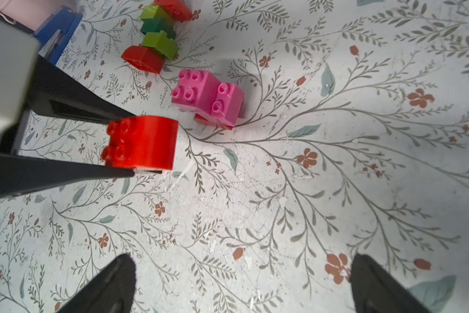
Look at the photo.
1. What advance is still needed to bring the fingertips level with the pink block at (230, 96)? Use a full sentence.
The approach depth from the fingertips to the pink block at (230, 96) is about 0.144 m.
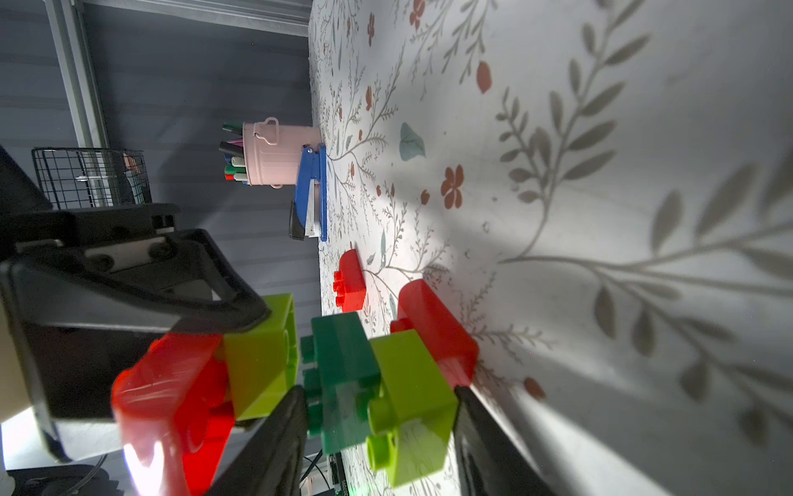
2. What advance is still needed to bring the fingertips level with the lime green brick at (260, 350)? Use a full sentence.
The approach depth from the fingertips to the lime green brick at (260, 350) is about 0.006 m.
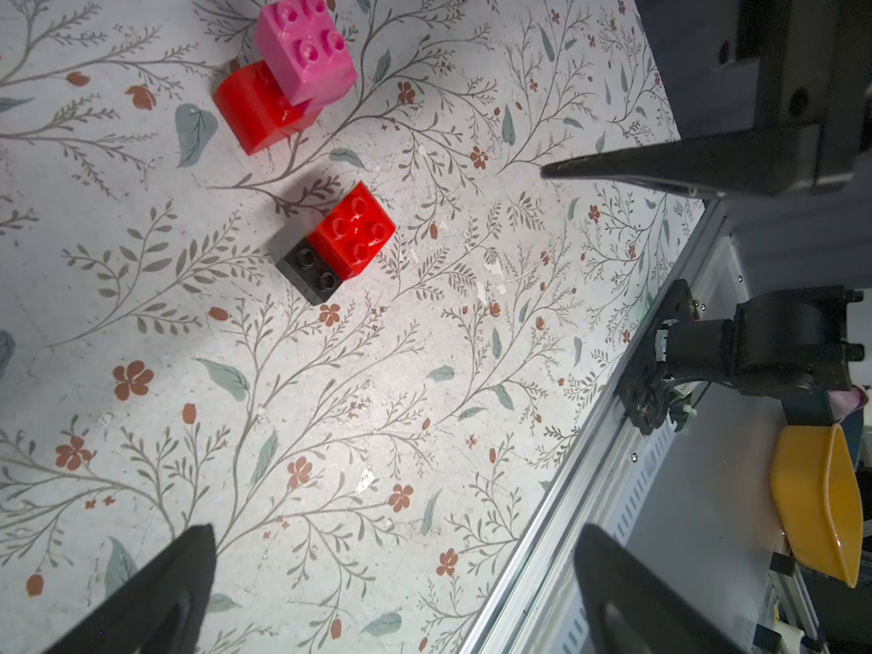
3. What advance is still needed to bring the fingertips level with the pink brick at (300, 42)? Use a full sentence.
The approach depth from the fingertips to the pink brick at (300, 42) is about 0.139 m.
